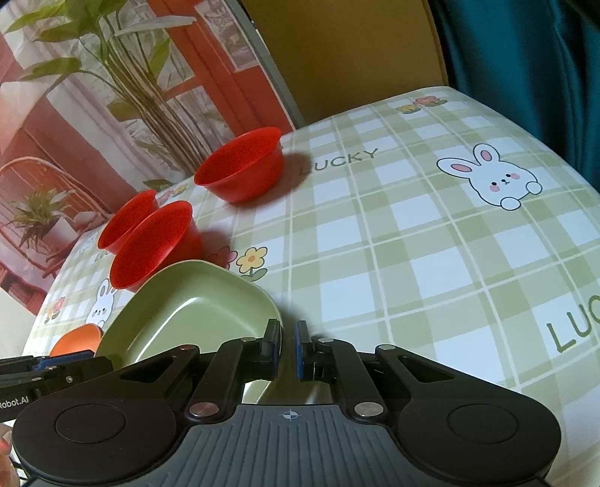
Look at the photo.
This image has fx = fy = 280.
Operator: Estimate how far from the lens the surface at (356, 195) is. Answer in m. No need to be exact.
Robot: Roughly 0.25 m.
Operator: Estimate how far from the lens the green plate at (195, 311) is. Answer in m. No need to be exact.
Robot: Roughly 0.20 m.
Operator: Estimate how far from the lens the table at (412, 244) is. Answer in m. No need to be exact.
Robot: Roughly 0.19 m.
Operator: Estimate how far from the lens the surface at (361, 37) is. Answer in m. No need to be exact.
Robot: Roughly 0.34 m.
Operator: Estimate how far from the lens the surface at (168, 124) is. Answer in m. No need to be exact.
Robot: Roughly 0.45 m.
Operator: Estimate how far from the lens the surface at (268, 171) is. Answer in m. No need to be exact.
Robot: Roughly 0.29 m.
